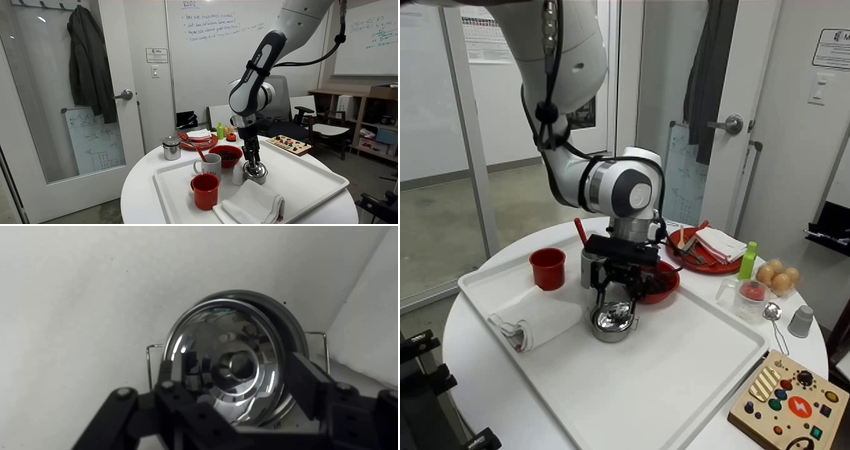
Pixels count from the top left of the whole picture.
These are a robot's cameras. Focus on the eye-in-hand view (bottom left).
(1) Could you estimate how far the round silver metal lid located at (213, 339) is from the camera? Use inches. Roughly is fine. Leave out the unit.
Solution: 7
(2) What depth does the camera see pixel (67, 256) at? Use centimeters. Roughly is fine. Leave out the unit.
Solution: 21
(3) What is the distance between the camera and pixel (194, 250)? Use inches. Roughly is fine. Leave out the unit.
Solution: 9
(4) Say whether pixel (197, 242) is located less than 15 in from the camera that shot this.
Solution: yes
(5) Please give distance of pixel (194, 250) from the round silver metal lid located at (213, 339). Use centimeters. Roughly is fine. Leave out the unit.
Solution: 8
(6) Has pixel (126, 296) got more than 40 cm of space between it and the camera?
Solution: no
